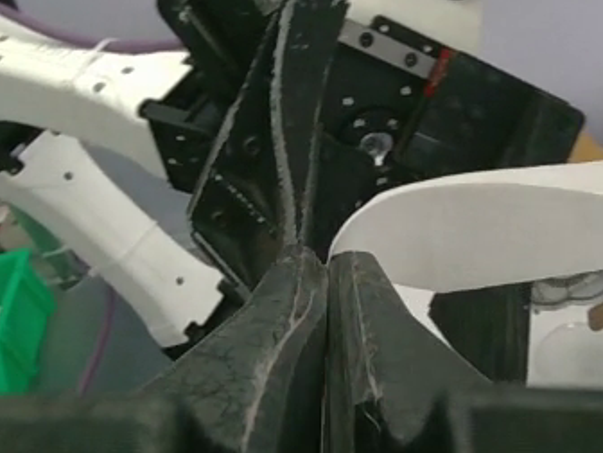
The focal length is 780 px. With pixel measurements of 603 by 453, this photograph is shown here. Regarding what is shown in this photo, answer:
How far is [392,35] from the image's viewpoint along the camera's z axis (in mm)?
299

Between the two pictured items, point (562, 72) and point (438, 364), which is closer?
point (438, 364)

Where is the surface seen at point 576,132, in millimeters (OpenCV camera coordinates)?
(111, -38, 303)

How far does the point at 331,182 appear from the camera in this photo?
302mm

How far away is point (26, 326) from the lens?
34.76 inches

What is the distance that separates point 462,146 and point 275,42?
8.8cm

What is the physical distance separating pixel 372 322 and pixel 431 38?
22.0cm

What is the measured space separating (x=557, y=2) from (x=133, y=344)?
583 millimetres

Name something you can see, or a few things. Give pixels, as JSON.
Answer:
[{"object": "coffee filter", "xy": [593, 223]}]

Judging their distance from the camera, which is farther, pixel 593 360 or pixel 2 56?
pixel 593 360

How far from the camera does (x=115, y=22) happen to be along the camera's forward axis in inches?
31.12

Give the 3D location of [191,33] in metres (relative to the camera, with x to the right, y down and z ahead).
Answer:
(-0.051, -0.091, 0.362)

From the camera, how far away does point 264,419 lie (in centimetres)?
7.4

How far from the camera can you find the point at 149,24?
789 mm

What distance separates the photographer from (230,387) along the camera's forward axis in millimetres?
83

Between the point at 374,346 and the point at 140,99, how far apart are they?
1.200 feet

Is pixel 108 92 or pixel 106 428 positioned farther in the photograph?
pixel 108 92

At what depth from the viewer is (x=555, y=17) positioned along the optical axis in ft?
2.618
